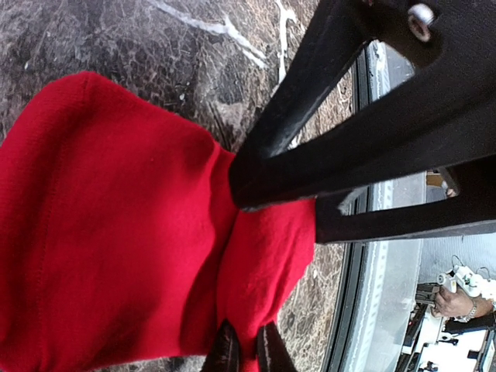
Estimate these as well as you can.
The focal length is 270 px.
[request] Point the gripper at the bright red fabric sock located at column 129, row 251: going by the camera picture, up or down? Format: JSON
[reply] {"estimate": "up"}
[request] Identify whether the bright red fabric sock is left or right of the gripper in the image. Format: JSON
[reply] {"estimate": "left"}
